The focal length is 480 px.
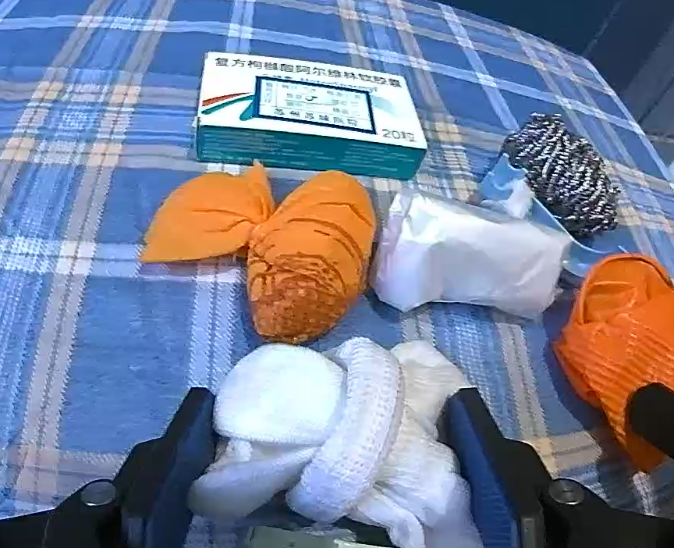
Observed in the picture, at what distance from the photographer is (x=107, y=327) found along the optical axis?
130 millimetres

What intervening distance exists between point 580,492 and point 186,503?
7.7cm

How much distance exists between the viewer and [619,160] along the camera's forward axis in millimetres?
275

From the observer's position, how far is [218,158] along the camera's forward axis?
17.4cm

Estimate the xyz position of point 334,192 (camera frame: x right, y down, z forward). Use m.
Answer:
(-0.001, -0.026, 0.150)

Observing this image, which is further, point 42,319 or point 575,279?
point 575,279

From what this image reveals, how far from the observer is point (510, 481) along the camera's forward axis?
8.2 centimetres

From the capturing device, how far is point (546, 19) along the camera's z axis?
58.3 centimetres

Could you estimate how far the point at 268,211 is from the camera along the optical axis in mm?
148

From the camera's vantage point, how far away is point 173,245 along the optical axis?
14.0 cm

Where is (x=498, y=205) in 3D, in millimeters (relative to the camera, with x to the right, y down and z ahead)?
(65, -27, 186)

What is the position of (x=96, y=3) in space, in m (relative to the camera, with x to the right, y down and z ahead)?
(-0.141, -0.158, 0.225)

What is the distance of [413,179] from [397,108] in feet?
0.100

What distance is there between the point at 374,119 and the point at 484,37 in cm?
20.4

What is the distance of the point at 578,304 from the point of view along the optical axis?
15.7 centimetres

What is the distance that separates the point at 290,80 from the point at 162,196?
0.231ft

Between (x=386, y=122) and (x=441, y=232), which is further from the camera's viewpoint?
(x=386, y=122)

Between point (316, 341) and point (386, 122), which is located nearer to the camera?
point (316, 341)

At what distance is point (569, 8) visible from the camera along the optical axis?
0.573 meters

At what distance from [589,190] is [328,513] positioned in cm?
16.9

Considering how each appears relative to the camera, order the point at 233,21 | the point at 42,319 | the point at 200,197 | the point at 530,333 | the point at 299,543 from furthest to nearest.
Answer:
the point at 233,21, the point at 530,333, the point at 200,197, the point at 42,319, the point at 299,543

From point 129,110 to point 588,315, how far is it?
0.197m

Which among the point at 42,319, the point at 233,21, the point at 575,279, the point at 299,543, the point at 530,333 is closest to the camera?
the point at 299,543
